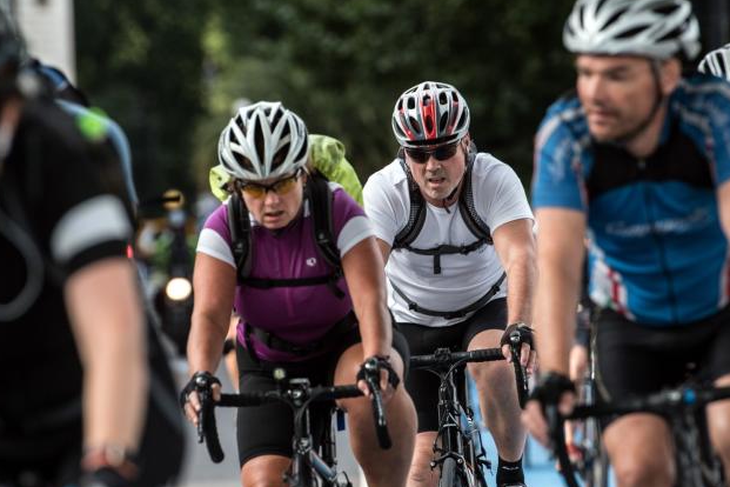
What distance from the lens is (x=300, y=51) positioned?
64665 millimetres

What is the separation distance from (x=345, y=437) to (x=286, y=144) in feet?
61.9

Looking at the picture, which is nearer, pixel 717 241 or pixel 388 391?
pixel 717 241

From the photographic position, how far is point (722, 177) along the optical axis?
939 centimetres

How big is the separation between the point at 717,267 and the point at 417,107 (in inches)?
164

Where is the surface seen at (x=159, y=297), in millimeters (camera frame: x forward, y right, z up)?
(48441, -2549, -663)

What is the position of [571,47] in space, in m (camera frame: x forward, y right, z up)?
(9.36, 0.49, 0.47)

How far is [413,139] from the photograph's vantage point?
14.1 meters

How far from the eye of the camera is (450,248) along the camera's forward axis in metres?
14.8

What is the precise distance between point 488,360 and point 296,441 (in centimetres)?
239

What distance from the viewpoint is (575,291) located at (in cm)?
966

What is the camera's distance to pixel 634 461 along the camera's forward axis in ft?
30.8

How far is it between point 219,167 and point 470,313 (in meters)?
2.67

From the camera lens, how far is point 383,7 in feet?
197

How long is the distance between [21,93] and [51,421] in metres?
0.81

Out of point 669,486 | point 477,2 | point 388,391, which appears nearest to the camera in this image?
point 669,486

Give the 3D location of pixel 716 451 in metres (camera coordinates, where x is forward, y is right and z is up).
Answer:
(9.71, 0.87, -0.51)

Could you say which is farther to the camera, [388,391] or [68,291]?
[388,391]

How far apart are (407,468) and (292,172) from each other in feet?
4.83

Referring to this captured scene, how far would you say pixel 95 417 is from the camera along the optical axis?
23.4 ft

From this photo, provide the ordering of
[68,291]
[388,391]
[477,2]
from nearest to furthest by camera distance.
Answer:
1. [68,291]
2. [388,391]
3. [477,2]

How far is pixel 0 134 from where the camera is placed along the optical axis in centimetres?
737
